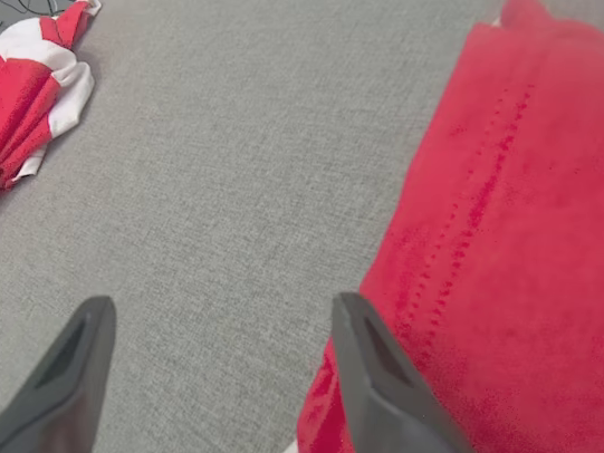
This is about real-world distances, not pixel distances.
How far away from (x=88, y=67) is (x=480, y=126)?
0.282m

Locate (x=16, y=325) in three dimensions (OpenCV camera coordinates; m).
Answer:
(-0.138, 0.048, 0.248)

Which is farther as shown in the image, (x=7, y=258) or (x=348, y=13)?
(x=7, y=258)

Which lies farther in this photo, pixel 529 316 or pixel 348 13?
pixel 348 13

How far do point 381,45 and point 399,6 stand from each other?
21 mm

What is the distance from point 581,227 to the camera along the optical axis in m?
0.113

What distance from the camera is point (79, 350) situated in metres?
0.085

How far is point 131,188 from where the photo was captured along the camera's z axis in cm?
25.3

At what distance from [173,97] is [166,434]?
171 millimetres

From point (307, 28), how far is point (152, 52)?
0.113m

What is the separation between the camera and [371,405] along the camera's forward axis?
8.3 cm

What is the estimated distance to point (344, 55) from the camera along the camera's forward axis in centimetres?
22.7

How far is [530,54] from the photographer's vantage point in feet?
0.399

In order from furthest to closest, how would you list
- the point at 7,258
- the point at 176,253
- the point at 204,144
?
the point at 7,258 > the point at 204,144 > the point at 176,253

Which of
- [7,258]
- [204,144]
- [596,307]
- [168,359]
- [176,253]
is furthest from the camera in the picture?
[7,258]

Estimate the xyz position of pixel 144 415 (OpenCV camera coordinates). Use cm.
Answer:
(-5.4, 6.5, 18.1)

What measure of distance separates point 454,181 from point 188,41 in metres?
0.228

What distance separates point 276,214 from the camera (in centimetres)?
19.7

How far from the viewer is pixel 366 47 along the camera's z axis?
223mm

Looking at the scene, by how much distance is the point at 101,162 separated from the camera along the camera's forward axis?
0.924 feet

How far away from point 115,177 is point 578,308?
0.709 feet

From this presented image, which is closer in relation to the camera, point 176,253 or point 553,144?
point 553,144

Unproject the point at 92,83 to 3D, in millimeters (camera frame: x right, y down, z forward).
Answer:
(-129, -89, 329)
